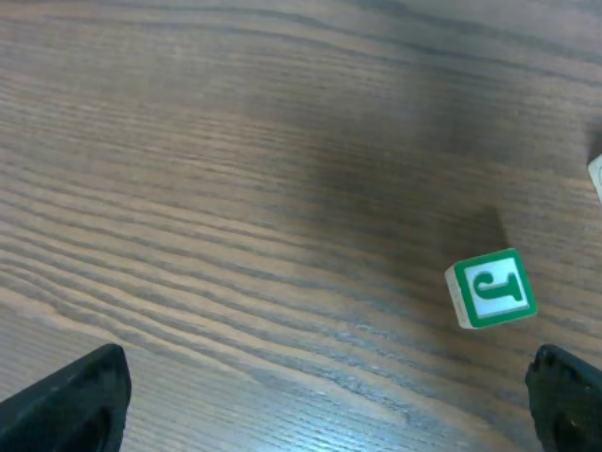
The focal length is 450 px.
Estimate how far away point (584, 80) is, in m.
0.24
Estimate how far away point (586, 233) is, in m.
0.22
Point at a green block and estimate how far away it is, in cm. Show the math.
Pixel: (487, 280)
Edge pixels: (482, 257), (499, 323)
Size in pixels = √((499 - 482)² + (323 - 257)²) = 68 px
True size ≈ 2.9 cm
Depth = focal length · true size / size in pixels = 450 · 2.9 / 68 = 19.2 cm
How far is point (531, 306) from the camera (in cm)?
19.2
